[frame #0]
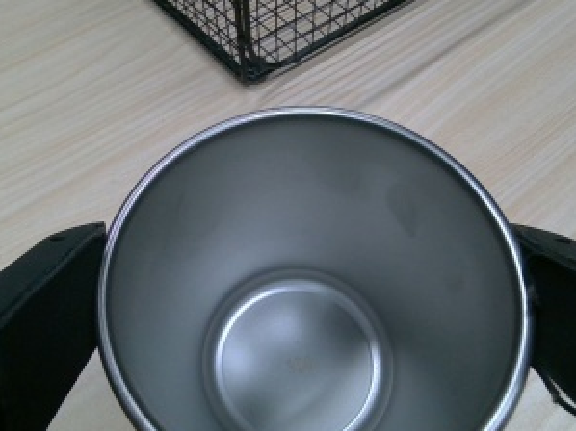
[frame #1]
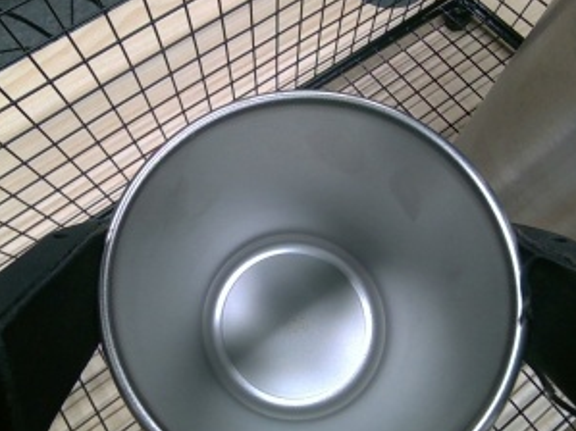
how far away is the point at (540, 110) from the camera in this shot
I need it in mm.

121

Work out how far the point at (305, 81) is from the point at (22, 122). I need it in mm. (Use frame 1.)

162

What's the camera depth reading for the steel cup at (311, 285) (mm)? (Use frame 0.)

115

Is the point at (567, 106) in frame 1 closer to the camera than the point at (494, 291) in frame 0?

No.

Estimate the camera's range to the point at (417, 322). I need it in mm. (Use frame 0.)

100

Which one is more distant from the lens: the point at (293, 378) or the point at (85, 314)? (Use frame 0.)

point at (293, 378)

